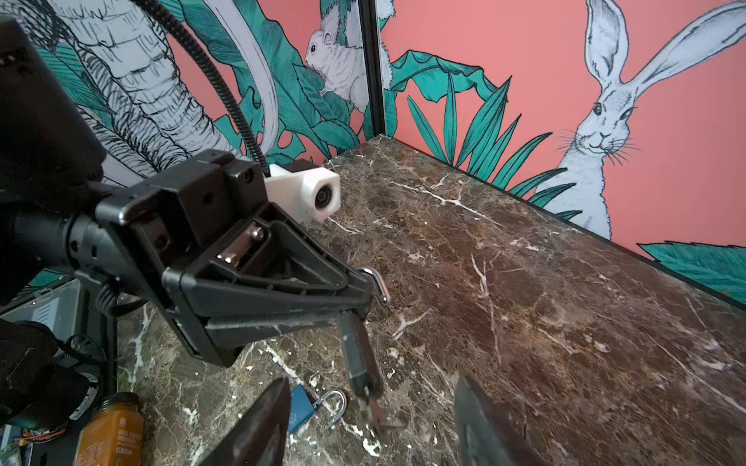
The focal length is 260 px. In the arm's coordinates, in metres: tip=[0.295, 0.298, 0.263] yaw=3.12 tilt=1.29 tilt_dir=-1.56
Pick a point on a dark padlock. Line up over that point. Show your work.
Dark padlock: at (300, 409)
Spot straight below the gripper: (368, 395)
Error right in the image ≈ -0.104 m
Error up in the image ≈ 0.067 m, ignoring height (the point only appears below the landing spot because of the viewpoint)
Image right, in the arm's axes = (cos(yaw), sin(yaw)) = (cos(3.12), sin(3.12)) = (-1.000, 0.022)
Image up, in the arm's axes = (-sin(yaw), cos(yaw)) = (-0.022, -1.000)
Move = error right × image right + error up × image up = -0.104 × (-1.000, 0.022) + 0.067 × (-0.022, -1.000) = (0.103, -0.069) m
Goal = tip + move = (0.295, 0.298) + (0.103, -0.069) = (0.398, 0.229) m
Distance to move = √(0.103² + (-0.069)²) = 0.124 m
Already lined up (within 0.02 m)? 0.124 ≥ 0.02, so no
